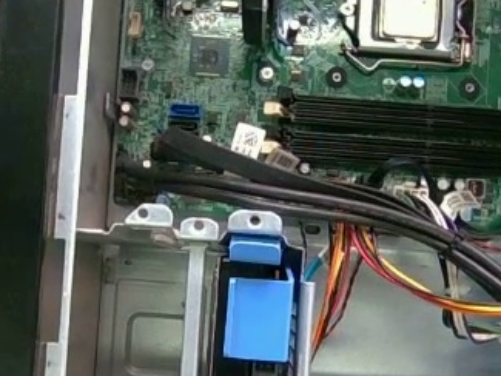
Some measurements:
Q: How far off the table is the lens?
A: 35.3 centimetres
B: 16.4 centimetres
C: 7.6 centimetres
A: A
